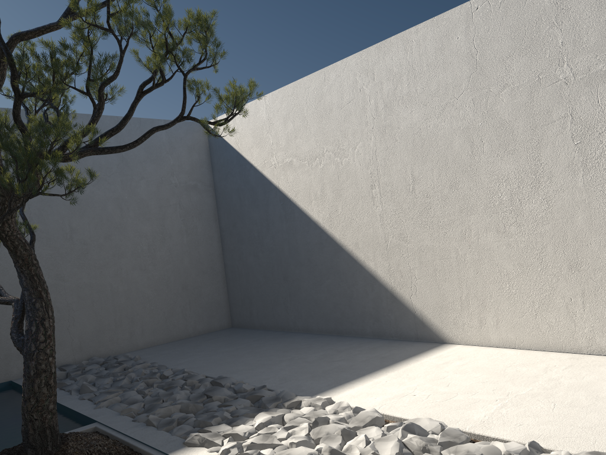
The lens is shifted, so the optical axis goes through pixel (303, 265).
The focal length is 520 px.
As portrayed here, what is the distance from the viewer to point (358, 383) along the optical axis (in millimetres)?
3727

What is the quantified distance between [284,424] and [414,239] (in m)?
2.29

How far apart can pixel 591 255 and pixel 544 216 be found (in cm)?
43

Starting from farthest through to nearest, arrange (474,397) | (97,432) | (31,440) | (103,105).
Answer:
(97,432) → (474,397) → (31,440) → (103,105)

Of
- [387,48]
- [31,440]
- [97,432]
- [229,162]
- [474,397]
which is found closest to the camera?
[31,440]

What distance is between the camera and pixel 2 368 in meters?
5.23

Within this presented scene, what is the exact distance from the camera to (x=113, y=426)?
11.1ft

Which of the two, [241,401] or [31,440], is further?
[241,401]

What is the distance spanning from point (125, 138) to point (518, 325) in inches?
187

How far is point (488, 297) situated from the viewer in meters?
4.27

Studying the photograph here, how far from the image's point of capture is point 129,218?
619 cm

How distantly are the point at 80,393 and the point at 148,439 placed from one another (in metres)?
1.63

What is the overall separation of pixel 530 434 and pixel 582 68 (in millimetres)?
2528

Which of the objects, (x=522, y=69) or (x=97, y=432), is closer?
(x=97, y=432)

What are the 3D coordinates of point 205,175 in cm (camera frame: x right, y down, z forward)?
(-129, -119, 691)

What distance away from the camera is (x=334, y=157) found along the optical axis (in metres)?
5.34

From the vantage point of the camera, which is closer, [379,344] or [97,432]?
[97,432]

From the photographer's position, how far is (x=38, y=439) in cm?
269

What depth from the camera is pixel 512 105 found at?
3.94 metres

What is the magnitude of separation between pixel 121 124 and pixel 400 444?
1.99 metres

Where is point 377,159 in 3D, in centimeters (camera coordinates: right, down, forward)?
(70, -100, 494)

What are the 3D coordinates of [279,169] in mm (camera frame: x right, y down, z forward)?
(-267, -1093, 5977)

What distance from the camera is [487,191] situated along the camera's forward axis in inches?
164
